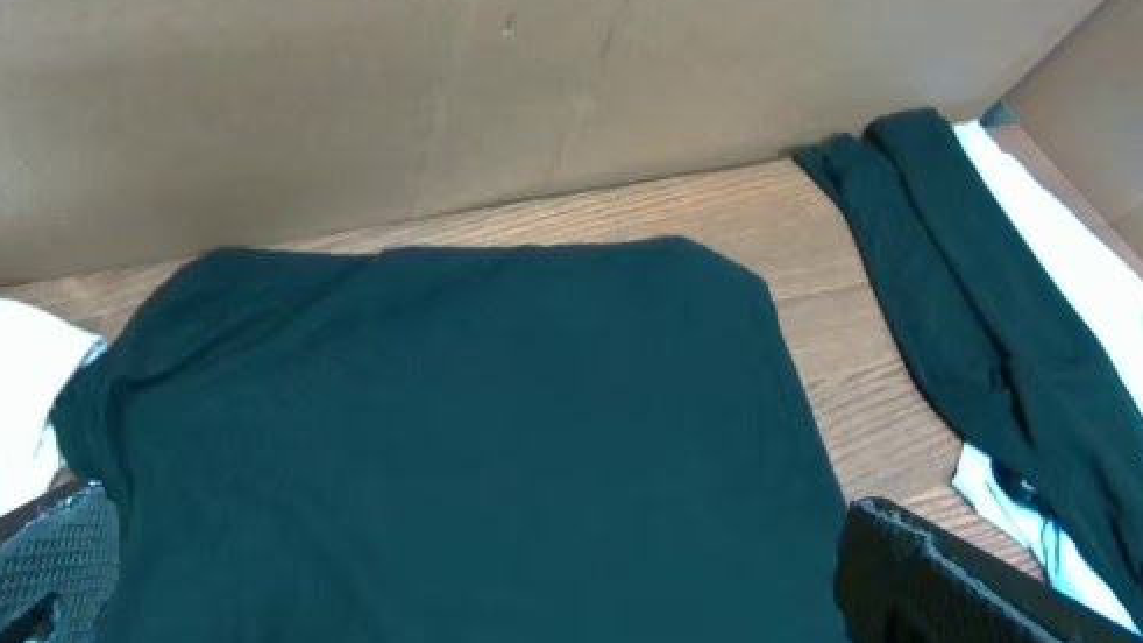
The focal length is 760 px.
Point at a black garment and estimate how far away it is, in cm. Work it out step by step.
Pixel: (457, 460)
Endpoints: (71, 463), (825, 454)
Apparent size = √((825 − 71)² + (463 − 454)²) = 754 px
Real size ≈ 60.9 cm
Depth = focal length × real size ÷ apparent size = 760 × 60.9 ÷ 754 = 61.4 cm
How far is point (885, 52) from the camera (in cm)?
77.4
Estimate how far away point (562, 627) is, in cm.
55.0
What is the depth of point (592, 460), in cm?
62.7
